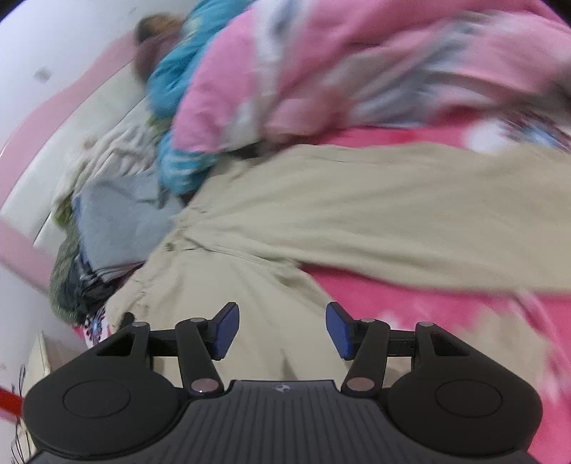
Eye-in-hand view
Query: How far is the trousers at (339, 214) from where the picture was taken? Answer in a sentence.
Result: The distance between the camera and the trousers at (339, 214) comes out to 31.4 cm.
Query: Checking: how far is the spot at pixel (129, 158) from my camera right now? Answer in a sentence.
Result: The distance from the camera to the spot at pixel (129, 158) is 67.0 cm.
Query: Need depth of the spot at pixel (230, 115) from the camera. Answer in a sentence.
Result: The camera sees the spot at pixel (230, 115) at a depth of 41.7 cm.
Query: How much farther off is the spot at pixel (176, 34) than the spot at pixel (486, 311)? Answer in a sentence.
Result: The depth of the spot at pixel (176, 34) minus the depth of the spot at pixel (486, 311) comes out to 54.6 cm.
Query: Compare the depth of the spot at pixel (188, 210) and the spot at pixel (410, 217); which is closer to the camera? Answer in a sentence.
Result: Between the spot at pixel (188, 210) and the spot at pixel (410, 217), the lens is nearest to the spot at pixel (410, 217).
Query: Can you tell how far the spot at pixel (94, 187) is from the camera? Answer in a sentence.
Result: Along the camera's viewing axis, the spot at pixel (94, 187) is 49.1 cm out.
